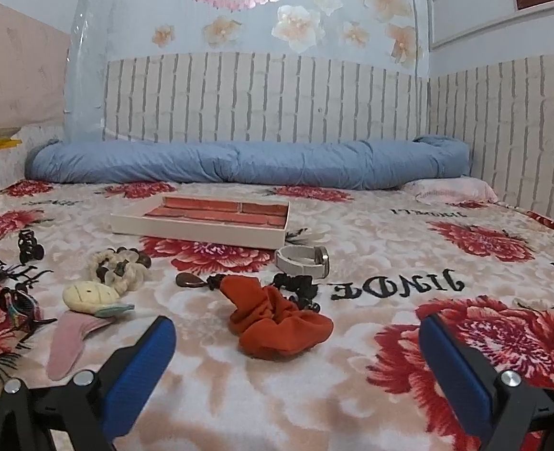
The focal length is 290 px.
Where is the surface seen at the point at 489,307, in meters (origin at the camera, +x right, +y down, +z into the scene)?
(0.264, 0.102, 0.287)

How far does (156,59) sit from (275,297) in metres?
1.54

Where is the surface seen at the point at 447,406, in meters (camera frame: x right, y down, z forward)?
(0.119, 0.129, 0.154)

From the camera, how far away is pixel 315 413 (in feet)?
0.54

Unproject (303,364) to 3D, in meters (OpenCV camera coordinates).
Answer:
(0.020, 0.110, 0.216)

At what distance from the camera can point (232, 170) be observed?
106.8cm

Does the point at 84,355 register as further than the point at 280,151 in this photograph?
No

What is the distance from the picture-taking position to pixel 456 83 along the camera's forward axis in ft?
3.86

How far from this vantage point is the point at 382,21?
4.300 ft

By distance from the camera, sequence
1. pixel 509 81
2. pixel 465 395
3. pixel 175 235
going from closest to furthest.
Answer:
pixel 465 395 < pixel 175 235 < pixel 509 81

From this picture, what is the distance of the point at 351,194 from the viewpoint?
1.02 meters

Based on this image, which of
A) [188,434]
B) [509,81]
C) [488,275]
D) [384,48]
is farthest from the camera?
[384,48]

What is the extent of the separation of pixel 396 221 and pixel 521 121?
0.76 meters

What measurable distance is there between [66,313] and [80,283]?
0.04 metres

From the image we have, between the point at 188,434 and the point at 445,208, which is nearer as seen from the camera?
the point at 188,434

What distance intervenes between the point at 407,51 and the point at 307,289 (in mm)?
1663

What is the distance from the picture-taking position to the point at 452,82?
1.21m

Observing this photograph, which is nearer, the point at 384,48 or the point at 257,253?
the point at 257,253

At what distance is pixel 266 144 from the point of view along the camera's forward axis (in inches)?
47.28

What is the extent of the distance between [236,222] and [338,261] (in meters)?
0.25

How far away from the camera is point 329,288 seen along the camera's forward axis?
13.98 inches

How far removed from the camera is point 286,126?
1.46 m

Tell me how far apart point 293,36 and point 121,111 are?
99.8 centimetres
